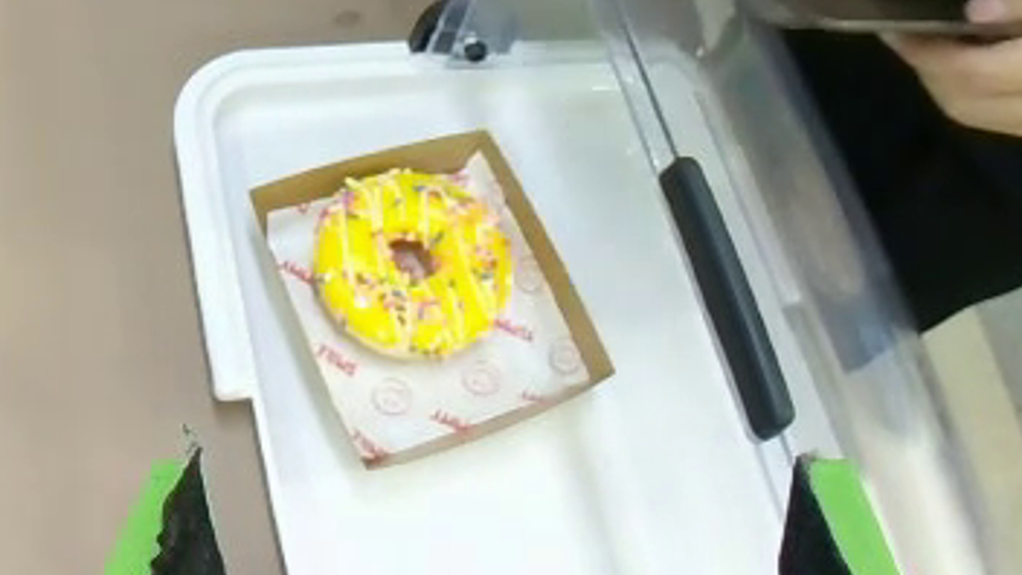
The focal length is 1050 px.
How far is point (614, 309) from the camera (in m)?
0.527
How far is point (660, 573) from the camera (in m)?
0.464
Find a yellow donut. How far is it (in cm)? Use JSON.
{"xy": [402, 219], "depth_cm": 49.0}
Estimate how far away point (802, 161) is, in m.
0.387
